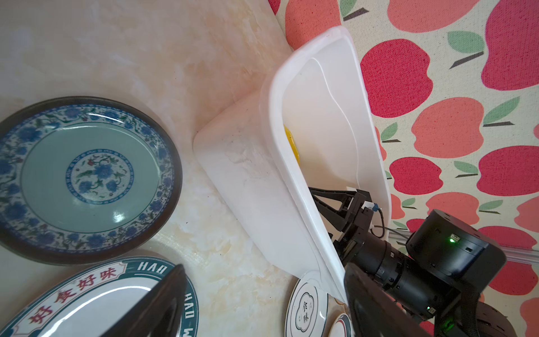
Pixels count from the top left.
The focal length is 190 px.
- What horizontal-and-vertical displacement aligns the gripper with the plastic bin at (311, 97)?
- 0.084 m right, 0.039 m up
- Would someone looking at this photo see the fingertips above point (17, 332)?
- Yes
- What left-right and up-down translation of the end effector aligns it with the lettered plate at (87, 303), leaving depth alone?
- 0.172 m left, 0.107 m down
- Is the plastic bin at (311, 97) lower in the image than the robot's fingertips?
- No
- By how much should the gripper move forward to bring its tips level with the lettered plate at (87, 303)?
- Approximately 0.048 m
